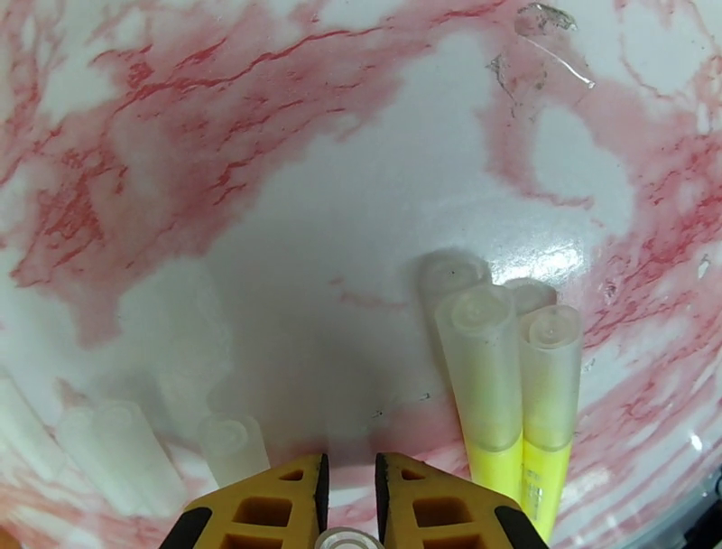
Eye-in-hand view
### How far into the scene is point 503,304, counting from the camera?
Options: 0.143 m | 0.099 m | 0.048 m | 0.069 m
0.069 m

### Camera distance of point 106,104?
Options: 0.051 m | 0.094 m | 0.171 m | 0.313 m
0.051 m

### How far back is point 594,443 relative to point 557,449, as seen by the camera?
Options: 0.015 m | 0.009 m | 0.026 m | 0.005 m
0.026 m

